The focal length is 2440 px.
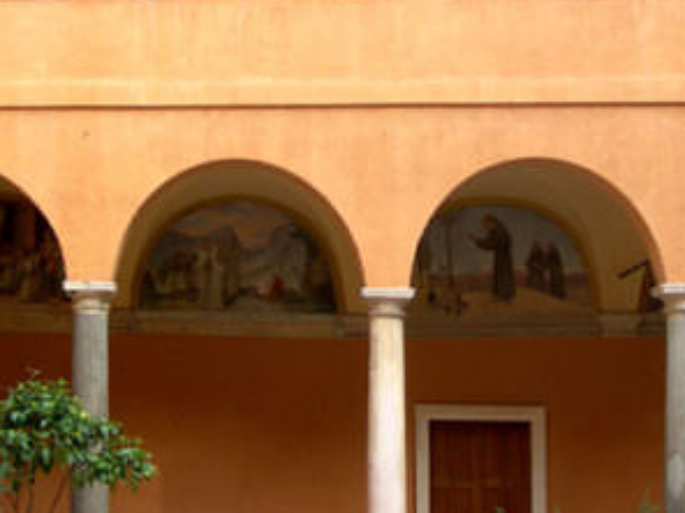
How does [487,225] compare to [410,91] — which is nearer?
[410,91]

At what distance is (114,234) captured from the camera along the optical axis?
18.5m

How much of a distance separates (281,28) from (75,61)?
1.58 meters

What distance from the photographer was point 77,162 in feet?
61.0

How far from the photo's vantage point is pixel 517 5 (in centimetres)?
1853

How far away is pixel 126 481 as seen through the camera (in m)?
18.8

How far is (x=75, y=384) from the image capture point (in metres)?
18.4

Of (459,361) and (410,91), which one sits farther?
(459,361)

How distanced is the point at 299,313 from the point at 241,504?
68.8 inches

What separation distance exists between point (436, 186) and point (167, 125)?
6.84 feet

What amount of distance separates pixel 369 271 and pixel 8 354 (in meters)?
4.52

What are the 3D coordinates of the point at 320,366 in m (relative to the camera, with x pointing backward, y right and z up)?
(-21.63, -0.19, -0.97)

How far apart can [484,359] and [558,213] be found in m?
1.45

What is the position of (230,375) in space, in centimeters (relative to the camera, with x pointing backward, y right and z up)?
(-2164, -98, -104)

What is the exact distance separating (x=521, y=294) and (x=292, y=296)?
2.04 metres

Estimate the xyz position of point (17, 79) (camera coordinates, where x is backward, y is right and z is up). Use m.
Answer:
(-18.67, -2.46, 1.35)

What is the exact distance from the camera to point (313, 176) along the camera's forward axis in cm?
1849

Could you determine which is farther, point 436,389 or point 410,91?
point 436,389

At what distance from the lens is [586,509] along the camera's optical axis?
2153 cm

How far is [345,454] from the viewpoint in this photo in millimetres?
21599

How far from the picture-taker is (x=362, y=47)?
18.5m
